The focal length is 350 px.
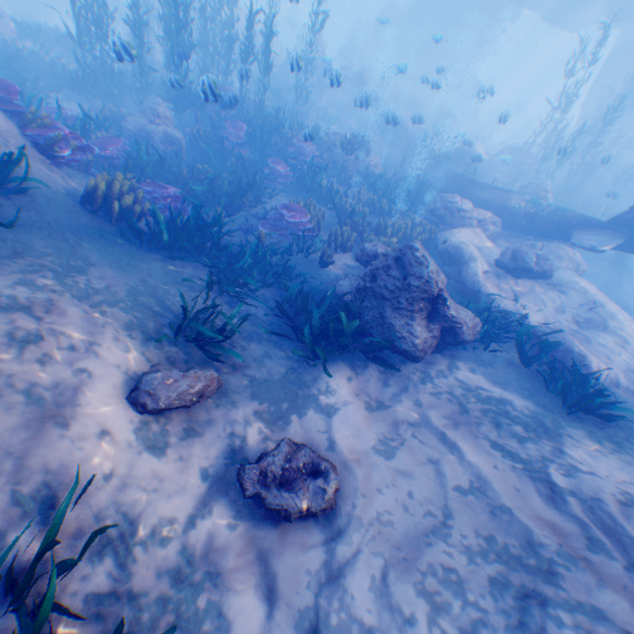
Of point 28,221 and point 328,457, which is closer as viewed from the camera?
point 328,457

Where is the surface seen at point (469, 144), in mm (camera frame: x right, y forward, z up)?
(7259, 16554, 8246)

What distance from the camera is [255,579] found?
3.69 m

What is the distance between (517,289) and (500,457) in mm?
7014

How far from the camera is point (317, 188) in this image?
41.1 ft

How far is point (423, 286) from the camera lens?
21.1 ft

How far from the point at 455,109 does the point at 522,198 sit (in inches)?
1076

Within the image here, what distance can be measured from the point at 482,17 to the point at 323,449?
39485 millimetres

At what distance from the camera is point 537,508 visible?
4.21 metres

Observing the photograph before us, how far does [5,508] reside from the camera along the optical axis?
309 centimetres

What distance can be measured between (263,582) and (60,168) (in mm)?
9132

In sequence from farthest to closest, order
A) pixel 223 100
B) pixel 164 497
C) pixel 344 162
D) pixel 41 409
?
pixel 344 162 → pixel 223 100 → pixel 164 497 → pixel 41 409

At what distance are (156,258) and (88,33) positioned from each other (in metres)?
13.7

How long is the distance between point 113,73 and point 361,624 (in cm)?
1864

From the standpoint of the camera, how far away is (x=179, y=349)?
5675mm

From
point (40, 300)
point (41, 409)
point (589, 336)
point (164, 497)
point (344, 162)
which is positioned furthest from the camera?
point (344, 162)

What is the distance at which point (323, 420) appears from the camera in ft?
18.5

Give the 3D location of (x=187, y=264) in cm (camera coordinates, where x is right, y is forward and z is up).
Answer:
(-284, 767, 115)

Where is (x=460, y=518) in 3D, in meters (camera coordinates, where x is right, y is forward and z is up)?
(1.73, 4.17, -2.43)

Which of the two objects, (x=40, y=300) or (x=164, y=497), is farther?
(x=40, y=300)

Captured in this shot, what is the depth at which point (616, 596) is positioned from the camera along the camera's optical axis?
10.9 ft

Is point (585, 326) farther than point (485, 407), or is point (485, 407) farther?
point (585, 326)

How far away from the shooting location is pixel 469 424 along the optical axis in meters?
5.62
